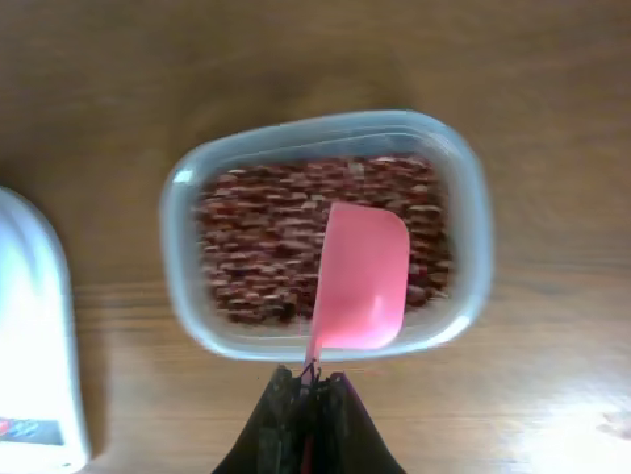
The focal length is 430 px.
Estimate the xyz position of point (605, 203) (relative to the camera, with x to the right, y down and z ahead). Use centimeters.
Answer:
(17.2, -2.0, 24.9)

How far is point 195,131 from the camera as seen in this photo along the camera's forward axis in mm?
301

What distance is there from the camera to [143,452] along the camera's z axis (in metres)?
0.323

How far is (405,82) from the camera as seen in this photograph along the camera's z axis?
270 mm

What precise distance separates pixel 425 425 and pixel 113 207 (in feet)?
0.881

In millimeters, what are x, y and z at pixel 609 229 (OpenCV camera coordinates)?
(174, -4, 249)

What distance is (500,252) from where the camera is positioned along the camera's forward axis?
0.863 ft

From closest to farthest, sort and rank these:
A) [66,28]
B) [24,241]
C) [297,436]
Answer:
[297,436], [24,241], [66,28]

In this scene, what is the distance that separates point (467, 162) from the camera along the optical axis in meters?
0.197

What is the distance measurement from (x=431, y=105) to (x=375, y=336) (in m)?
0.200

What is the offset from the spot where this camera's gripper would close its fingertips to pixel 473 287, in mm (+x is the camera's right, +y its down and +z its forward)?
(74, -11, 105)

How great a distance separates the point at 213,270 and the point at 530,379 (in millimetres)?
204

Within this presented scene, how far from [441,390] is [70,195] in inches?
11.92

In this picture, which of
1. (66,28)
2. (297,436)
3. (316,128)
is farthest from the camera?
(66,28)

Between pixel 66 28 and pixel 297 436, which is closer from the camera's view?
pixel 297 436

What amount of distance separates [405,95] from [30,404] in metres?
0.348

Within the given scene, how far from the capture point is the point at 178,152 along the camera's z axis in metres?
0.305

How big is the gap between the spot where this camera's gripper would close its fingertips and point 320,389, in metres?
0.012

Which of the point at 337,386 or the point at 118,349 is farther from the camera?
the point at 118,349

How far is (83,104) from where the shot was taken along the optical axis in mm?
319

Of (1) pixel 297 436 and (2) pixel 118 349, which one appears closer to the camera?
(1) pixel 297 436

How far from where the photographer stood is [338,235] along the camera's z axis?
114 mm

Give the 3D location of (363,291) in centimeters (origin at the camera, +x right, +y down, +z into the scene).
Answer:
(1.2, 1.4, 10.9)

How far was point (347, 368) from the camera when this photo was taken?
286 millimetres

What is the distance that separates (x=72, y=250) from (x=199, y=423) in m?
0.162

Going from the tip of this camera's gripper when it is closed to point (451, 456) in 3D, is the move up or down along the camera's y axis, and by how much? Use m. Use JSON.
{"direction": "down", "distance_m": 0.107}

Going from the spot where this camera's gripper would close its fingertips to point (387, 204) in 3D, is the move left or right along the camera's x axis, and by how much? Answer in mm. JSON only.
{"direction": "right", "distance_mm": 39}
